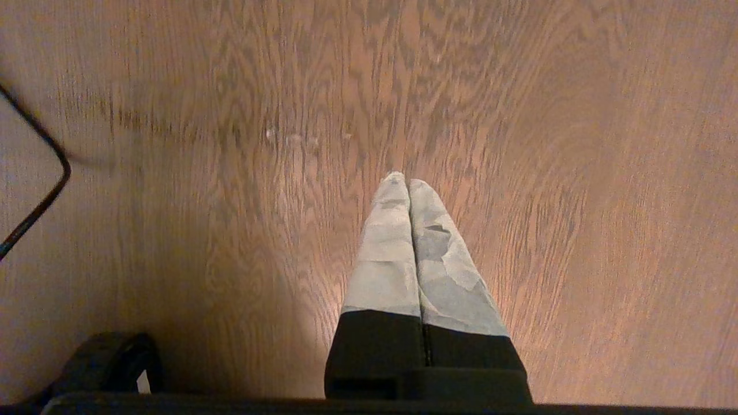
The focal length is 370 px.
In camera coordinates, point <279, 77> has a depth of 19.0 in.
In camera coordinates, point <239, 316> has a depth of 22.3 in.
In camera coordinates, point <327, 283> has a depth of 21.9 in.
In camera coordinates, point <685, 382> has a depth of 23.9 in.
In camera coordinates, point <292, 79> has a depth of 19.0 in.
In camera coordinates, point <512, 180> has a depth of 20.6 in.
